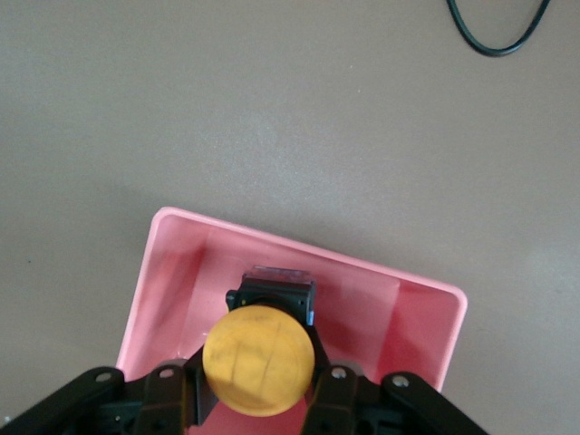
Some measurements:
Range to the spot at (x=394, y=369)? 20.0 cm
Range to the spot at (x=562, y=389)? 22.2 cm
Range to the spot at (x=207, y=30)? 22.3 cm
